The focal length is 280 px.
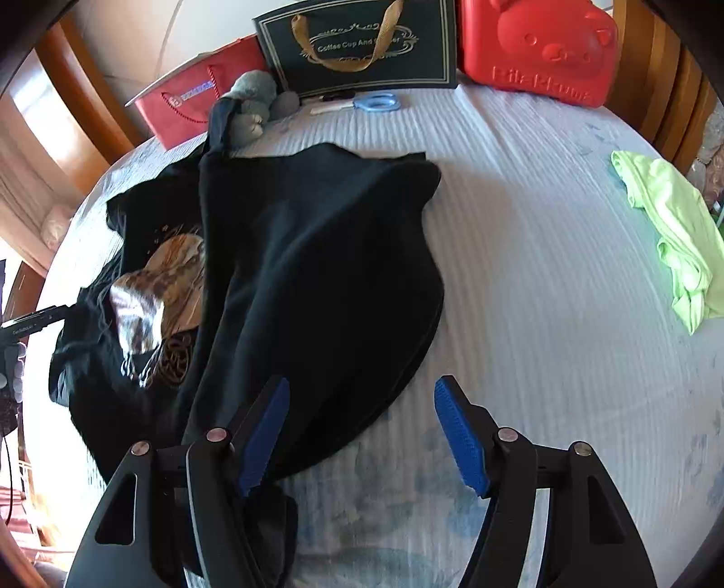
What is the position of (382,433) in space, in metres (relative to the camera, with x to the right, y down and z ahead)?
(0.013, 0.075, 0.154)

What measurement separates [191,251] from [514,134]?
0.394m

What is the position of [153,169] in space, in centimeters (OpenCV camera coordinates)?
(-41.0, -27.4, 39.1)

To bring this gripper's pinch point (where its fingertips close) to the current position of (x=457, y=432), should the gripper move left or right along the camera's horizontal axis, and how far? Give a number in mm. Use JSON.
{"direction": "right", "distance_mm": 33}

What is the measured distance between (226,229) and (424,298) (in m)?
0.187

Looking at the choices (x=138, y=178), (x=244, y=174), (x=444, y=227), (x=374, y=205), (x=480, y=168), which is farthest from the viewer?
(x=138, y=178)

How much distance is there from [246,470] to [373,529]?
11.6 centimetres

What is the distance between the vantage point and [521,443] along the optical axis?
6.6 centimetres

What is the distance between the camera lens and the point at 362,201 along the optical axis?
17.9 centimetres

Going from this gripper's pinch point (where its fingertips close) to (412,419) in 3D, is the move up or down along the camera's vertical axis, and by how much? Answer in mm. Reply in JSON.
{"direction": "down", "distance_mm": 30}

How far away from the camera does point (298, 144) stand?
0.294 metres

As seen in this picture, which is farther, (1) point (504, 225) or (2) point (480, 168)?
(2) point (480, 168)

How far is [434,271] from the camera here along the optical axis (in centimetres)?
18.1

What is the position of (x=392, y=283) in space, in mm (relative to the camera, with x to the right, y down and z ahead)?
(21, -15, 176)

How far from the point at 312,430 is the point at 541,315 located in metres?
0.170

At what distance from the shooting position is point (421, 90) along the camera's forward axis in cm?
32.7

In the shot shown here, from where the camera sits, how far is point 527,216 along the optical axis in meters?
0.201

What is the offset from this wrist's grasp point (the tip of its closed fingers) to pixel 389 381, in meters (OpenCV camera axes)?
(0.016, 0.007, 0.032)

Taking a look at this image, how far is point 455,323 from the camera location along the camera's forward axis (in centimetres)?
17.5

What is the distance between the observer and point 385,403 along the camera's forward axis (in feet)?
0.525

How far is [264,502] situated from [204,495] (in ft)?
0.360

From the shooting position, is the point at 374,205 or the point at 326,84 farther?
the point at 326,84

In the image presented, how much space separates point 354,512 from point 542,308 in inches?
7.21

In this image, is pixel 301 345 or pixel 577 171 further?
pixel 577 171

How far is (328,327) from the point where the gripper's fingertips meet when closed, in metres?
0.043

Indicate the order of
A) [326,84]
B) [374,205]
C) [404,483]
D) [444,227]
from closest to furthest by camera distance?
[404,483], [374,205], [444,227], [326,84]

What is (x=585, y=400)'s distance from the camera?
5.28 inches
